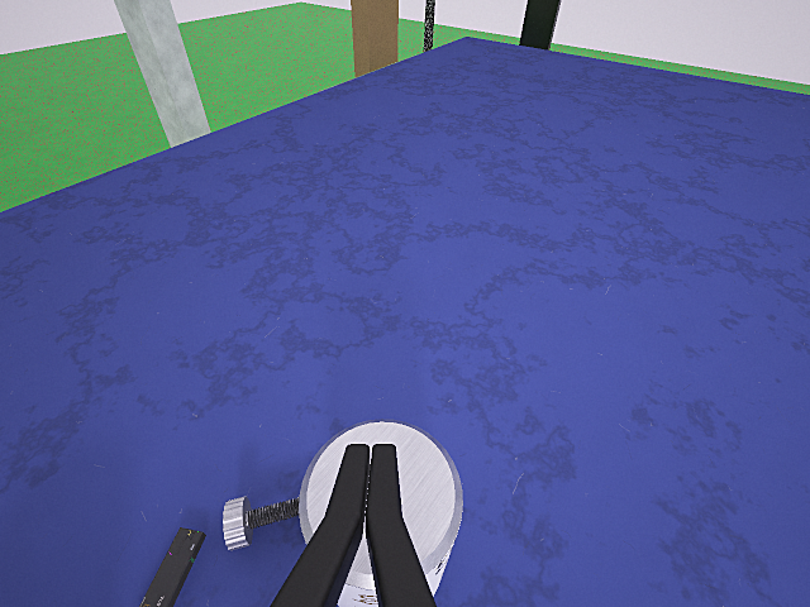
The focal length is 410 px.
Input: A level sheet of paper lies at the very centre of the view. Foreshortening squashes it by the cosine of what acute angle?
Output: 45°
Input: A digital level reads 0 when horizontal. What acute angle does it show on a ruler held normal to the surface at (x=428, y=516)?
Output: 90°
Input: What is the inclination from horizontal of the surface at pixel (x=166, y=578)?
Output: 0°
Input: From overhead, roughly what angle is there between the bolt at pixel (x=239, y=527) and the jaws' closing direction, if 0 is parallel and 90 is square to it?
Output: 15°
